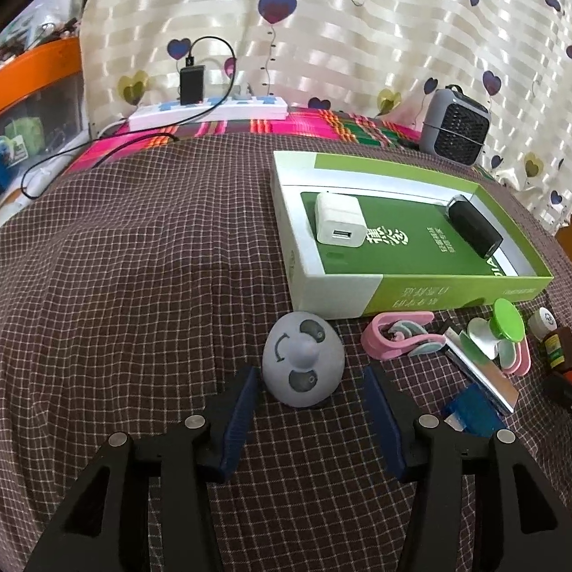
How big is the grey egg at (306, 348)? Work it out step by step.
Real size ≈ 4.4 cm
Edge pixels: (292, 406), (315, 314)
Size in pixels = √((315 − 292)² + (406 − 314)²) = 95 px
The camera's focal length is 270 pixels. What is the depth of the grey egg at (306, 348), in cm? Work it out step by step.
Depth = focal length × real size ÷ size in pixels = 270 × 4.4 ÷ 95 = 12.5 cm
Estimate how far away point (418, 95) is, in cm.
40.0
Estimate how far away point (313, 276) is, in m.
0.115
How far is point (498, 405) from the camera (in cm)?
12.8
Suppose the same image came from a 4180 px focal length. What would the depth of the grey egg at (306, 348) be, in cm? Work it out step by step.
Depth = focal length × real size ÷ size in pixels = 4180 × 4.4 ÷ 95 = 193.6 cm
